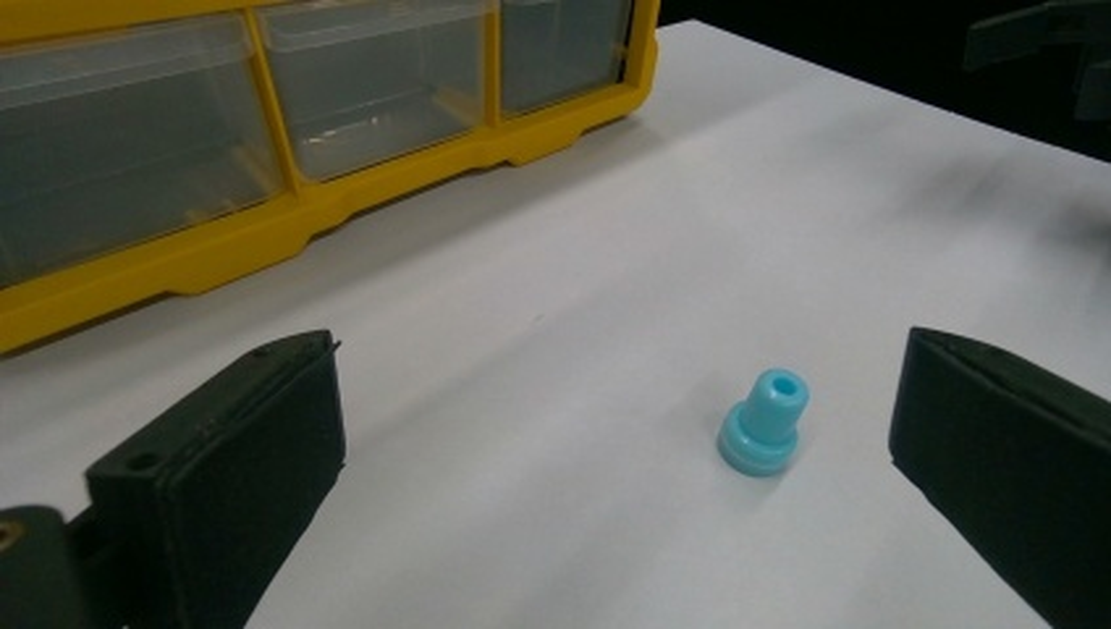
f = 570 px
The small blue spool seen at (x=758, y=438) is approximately 0.02 metres in width.
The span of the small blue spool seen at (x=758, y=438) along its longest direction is 0.04 metres.
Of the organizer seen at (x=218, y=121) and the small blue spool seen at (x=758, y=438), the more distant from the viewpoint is the organizer.
